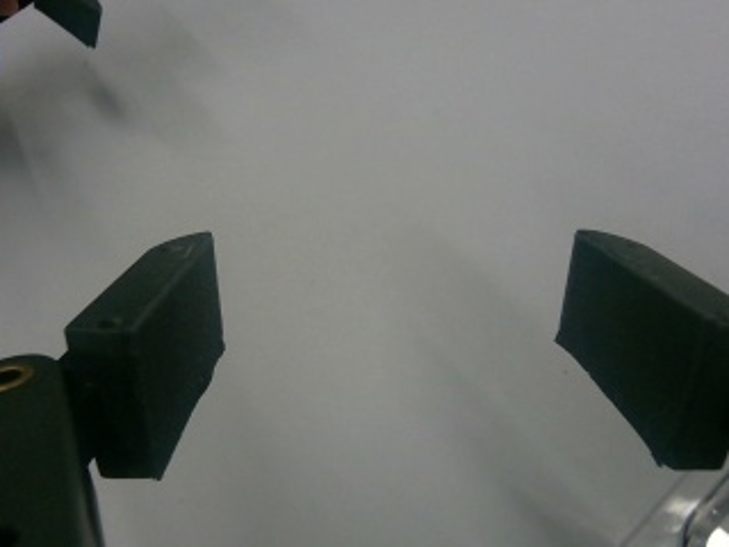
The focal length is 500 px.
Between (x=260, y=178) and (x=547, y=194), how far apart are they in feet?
0.446

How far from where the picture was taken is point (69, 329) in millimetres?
67

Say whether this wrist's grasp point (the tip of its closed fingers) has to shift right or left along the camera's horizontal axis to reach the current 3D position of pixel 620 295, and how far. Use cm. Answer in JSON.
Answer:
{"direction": "right", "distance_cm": 3.8}

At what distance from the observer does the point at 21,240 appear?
27.5 cm

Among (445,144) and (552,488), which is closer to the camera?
(552,488)

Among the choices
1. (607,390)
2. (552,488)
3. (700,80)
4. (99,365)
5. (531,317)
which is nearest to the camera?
(99,365)

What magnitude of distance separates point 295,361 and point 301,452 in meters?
0.035

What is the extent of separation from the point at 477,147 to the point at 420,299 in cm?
7.9

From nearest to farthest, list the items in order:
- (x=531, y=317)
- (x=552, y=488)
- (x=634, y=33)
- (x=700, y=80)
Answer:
(x=552, y=488) → (x=531, y=317) → (x=700, y=80) → (x=634, y=33)

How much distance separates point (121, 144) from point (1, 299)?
11.0 centimetres

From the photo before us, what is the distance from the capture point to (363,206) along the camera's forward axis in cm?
22.2

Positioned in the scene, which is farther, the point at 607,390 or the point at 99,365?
the point at 607,390

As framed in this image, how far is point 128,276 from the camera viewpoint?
83mm

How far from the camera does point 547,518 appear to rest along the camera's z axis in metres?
0.145

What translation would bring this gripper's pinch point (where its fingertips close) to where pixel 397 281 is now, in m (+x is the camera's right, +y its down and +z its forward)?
(0.006, -0.003, 0.086)

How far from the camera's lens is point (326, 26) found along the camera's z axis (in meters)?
0.301

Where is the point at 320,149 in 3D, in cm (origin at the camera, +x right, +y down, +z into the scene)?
(-2.2, -6.2, 24.8)

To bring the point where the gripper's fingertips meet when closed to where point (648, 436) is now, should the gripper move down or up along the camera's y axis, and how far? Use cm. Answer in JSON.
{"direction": "down", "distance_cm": 2.1}

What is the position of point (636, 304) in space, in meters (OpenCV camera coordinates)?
(0.046, 0.005, 0.084)

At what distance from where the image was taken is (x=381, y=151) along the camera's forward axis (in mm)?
236

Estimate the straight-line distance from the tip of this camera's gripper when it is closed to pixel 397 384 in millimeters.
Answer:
73

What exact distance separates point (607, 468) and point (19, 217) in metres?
0.323

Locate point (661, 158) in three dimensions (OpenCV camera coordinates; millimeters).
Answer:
(117, -45, 195)

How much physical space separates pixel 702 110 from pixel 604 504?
160 mm

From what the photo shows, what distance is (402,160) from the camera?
0.229m

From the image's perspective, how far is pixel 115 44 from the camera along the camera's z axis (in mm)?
362

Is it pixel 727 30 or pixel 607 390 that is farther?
pixel 727 30
